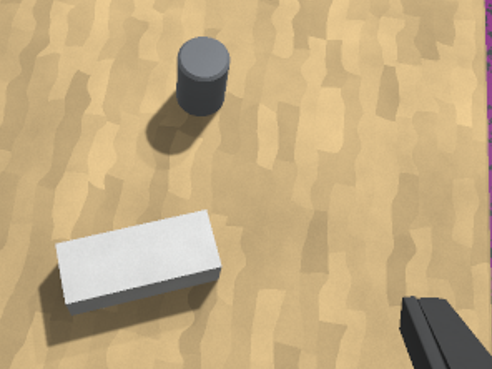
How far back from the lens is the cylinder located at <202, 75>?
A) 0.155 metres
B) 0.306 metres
B
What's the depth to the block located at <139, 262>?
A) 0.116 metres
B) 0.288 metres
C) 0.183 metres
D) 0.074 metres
B
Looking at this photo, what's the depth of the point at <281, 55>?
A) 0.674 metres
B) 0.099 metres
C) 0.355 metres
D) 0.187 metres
C
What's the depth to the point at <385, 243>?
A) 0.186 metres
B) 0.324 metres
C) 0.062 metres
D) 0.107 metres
B
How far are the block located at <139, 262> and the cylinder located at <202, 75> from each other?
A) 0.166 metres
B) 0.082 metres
B
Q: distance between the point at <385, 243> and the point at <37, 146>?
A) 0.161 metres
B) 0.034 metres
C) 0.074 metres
A
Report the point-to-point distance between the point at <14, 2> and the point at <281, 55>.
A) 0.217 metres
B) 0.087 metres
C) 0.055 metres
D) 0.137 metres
D
